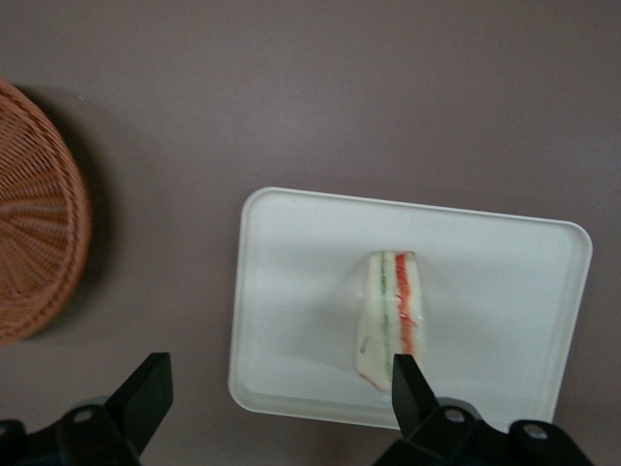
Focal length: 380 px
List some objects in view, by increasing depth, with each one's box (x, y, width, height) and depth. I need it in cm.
brown wicker basket: [0, 80, 91, 265], 41.1 cm
white tray: [229, 187, 363, 242], 41.9 cm

